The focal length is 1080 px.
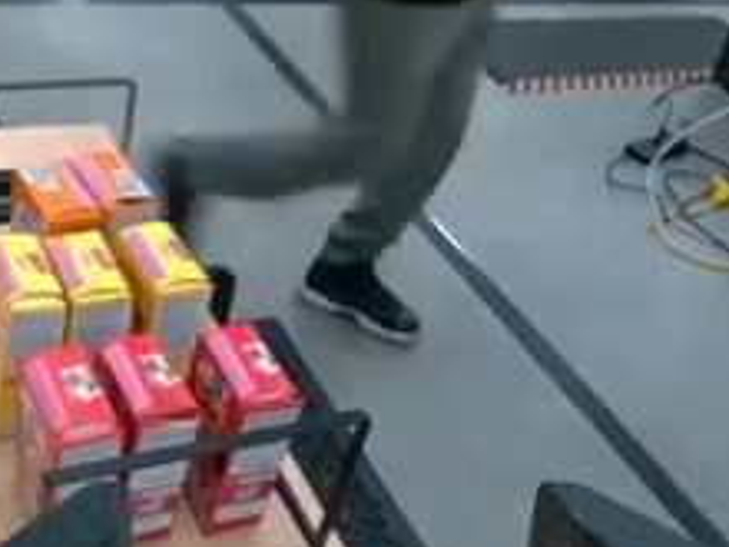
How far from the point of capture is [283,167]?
206.5 centimetres

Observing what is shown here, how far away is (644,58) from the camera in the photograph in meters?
4.208

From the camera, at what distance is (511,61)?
3.882 m

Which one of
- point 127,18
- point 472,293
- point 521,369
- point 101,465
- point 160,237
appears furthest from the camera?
point 127,18

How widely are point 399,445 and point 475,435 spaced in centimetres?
17.7

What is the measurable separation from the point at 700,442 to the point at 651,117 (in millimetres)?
1623

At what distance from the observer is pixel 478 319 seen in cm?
257.8

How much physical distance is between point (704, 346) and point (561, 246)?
0.448 meters

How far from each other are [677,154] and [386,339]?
5.101 feet

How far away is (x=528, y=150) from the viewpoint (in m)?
3.342

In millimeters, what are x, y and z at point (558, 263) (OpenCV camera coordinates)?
(492, -21, 2875)

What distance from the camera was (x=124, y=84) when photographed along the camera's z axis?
2996mm

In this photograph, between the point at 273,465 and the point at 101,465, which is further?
the point at 273,465

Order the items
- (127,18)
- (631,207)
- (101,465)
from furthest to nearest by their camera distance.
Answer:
(127,18) → (631,207) → (101,465)

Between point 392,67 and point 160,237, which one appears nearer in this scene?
point 160,237

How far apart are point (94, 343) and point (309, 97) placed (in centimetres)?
264.5

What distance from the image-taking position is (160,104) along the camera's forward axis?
3029 millimetres

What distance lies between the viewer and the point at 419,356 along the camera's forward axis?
94.68 inches

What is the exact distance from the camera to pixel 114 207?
76.8 cm

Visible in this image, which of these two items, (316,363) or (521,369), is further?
(521,369)

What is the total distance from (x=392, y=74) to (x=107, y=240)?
3.670 feet

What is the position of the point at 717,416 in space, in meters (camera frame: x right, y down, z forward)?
(0.788, 0.326, 2.518)

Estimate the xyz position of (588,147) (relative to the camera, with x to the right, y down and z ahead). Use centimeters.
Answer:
(67.8, -38.4, 346.2)
